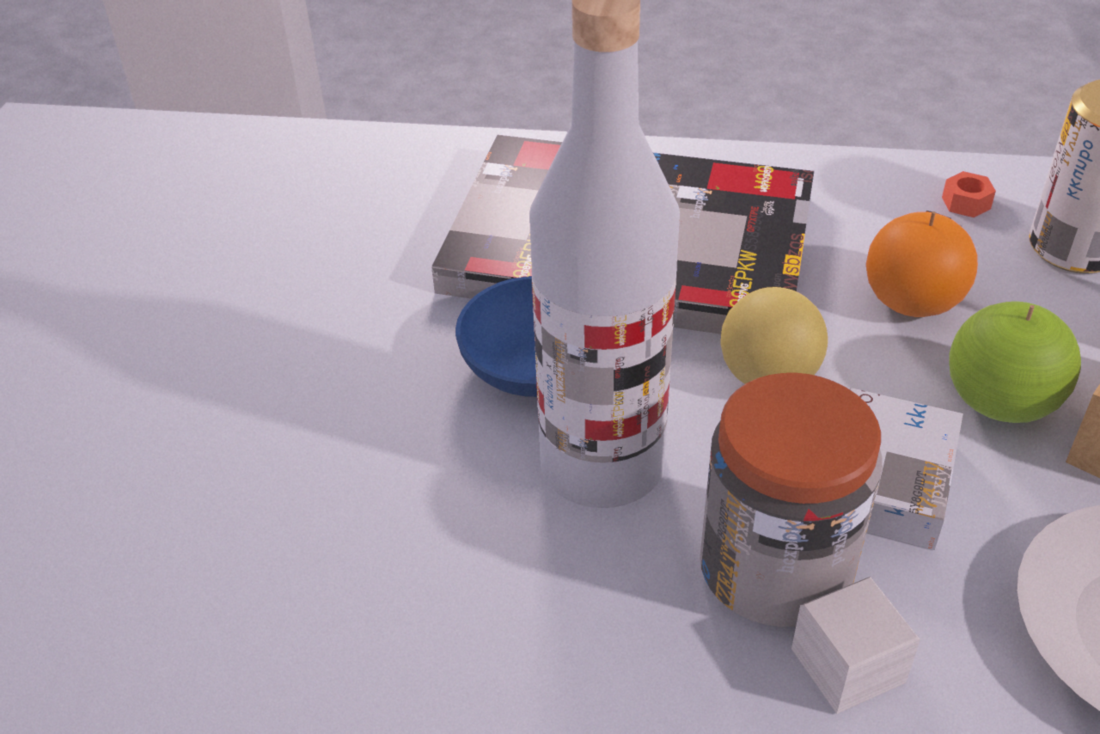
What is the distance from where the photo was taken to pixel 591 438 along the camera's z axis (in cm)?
66.6

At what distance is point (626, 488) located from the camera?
698 millimetres

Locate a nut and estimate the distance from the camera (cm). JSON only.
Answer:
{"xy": [968, 194], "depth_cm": 89.3}

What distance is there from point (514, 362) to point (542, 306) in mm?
174

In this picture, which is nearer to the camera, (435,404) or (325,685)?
(325,685)

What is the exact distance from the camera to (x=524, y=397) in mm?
775

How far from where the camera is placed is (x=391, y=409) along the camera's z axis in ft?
2.526

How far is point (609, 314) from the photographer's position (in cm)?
60.2

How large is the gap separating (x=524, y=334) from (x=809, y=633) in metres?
0.298

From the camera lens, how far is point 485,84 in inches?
113.32

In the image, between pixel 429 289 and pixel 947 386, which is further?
pixel 429 289

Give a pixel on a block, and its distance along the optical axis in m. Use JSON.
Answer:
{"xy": [854, 644], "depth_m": 0.587}

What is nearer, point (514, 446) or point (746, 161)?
point (514, 446)

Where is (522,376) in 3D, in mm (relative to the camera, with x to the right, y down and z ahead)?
(-18, 6, 783)

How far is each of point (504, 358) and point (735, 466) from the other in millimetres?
250

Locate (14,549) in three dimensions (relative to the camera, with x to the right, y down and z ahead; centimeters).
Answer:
(-31.0, 10.6, 69.5)

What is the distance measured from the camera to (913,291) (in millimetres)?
783

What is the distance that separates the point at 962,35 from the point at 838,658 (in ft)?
8.999

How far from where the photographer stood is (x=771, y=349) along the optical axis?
727 mm
